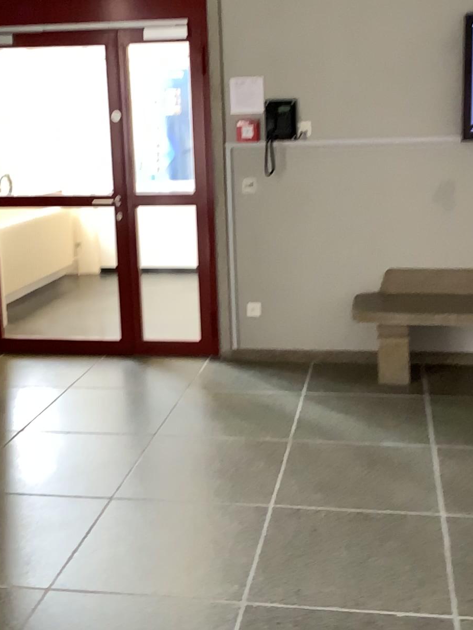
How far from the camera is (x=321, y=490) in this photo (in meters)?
3.62

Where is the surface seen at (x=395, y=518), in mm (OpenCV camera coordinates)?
(629, 797, 3358)

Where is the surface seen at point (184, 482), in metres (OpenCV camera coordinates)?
(-0.22, 0.73, 3.73)

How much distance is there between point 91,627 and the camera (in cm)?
276

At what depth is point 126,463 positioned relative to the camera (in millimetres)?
3954

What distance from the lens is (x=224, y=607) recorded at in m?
2.82

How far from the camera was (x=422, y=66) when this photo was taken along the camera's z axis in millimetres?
4857

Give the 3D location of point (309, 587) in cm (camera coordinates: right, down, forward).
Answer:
(25, 92, 291)

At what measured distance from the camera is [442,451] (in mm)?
3952

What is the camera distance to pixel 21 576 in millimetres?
3058

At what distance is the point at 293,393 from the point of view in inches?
192

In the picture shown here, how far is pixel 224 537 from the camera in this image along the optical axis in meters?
3.26
